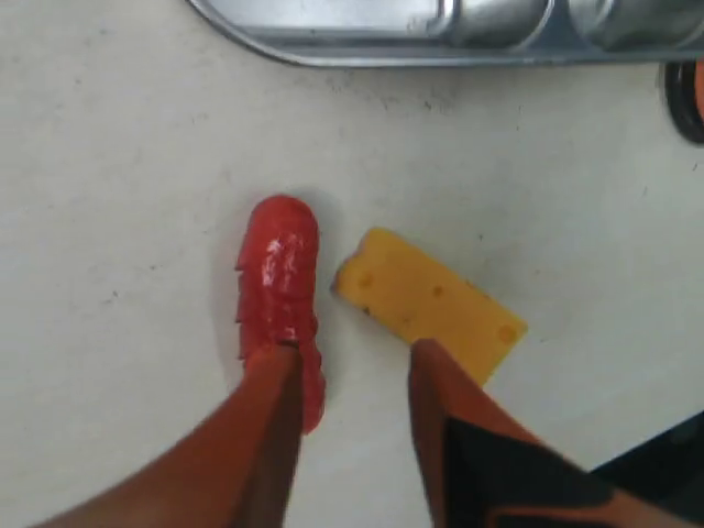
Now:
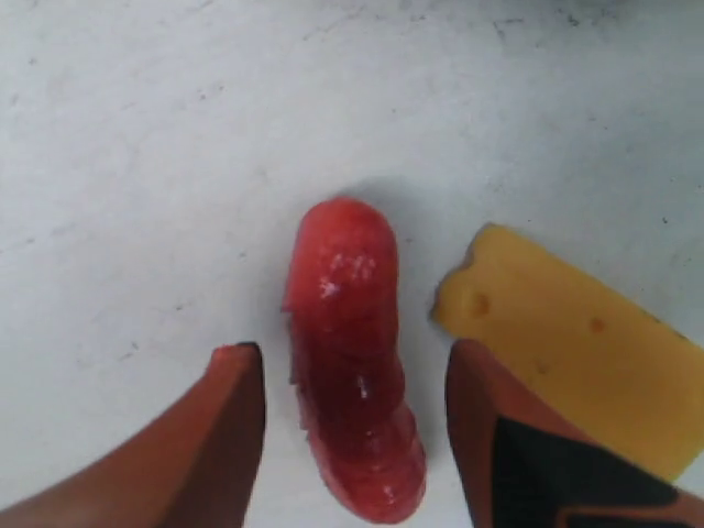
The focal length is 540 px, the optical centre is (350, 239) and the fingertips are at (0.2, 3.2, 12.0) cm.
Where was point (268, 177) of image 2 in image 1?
[230, 179]
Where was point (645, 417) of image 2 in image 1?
[467, 343]
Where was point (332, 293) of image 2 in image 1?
[276, 257]
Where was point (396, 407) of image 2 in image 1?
[310, 341]
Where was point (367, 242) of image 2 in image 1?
[301, 225]
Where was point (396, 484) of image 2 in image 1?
[307, 399]
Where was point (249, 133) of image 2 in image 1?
[219, 149]
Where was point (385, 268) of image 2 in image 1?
[311, 245]
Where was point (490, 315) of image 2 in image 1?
[372, 287]
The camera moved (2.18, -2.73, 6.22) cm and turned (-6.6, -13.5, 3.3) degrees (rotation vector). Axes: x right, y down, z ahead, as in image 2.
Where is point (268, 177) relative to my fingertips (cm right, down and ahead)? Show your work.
Same point in image 1: (230, 179)
Lens distortion: small
Corrected for the turn = (230, 179) rotated by (6.6, 13.5, -3.3) degrees = (353, 120)
Parallax in x = 353 - 268 = 85 px
Pixels from centre = 353 - 350 = 3 px
Depth = (focal length · move right - pixels from centre · move ahead) / parallax = (540 · 2.18 - 3 · 6.22) / 85 = (1177.2 - 18.66) / 85 = 1158.54 / 85 = 13.6 cm
Right of the camera = (x - centre x) · depth / focal length = (268 - 350) · 13.6 / 540 = -2.1 cm
Down from the camera = (y - centre y) · depth / focal length = (177 - 239) · 13.6 / 540 = -1.6 cm
Offset = (right, down, depth) - fingertips = (-2.1, -1.6, 13.6) - (0.2, 3.2, 12.0) = (-2.3, -4.8, 1.6) cm
Between the fingers? no
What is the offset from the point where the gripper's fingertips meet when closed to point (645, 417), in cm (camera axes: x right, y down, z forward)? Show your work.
Same point in image 1: (467, 343)
Lens distortion: small
Corrected for the turn = (467, 343) rotated by (6.6, 13.5, -3.3) degrees = (612, 274)
Parallax in y = 274 - 417 = -143 px
Pixels from centre = 274 - 239 = 35 px
Depth = (focal length · move down - pixels from centre · move ahead) / parallax = (540 · (-2.73) - 35 · 6.22) / (-143) = (-1474.2 - 217.7) / (-143) = -1691.9 / (-143) = 11.8 cm
Right of the camera ≈ 6.3 cm
Down from the camera ≈ 3.8 cm
Offset = (right, down, depth) - fingertips = (6.3, 3.8, 11.8) - (0.2, 3.2, 12.0) = (6.1, 0.6, -0.2) cm
Between the fingers? no
